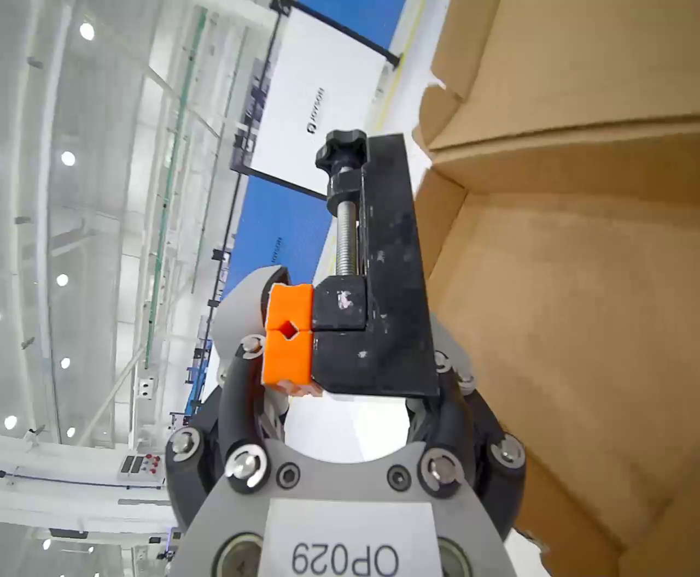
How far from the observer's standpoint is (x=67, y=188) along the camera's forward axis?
3375mm

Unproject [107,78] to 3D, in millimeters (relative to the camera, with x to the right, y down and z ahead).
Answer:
(-3061, -2860, 3133)

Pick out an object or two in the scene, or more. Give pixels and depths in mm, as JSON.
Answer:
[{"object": "clamp", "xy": [377, 263], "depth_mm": 84}, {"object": "box wall", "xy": [552, 328], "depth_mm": 200}]

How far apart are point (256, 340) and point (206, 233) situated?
499.0 cm

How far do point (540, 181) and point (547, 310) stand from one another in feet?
0.36

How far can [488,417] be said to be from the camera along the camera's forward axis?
0.255ft

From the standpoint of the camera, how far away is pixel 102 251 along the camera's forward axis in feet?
13.43

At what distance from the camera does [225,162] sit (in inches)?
164.91

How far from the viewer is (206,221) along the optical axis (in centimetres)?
441.2

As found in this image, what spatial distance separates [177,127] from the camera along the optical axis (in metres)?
4.04

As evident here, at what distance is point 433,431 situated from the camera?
0.228 ft

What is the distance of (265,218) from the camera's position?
8.216 ft

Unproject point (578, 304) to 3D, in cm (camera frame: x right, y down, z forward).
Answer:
(17.9, 0.8, 18.7)

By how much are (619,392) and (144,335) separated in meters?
6.06

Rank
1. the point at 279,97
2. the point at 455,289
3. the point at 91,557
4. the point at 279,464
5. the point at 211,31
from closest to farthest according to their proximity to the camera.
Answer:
the point at 279,464, the point at 455,289, the point at 279,97, the point at 91,557, the point at 211,31

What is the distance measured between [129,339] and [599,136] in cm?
639.2

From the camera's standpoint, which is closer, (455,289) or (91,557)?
(455,289)

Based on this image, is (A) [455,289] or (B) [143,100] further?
(B) [143,100]
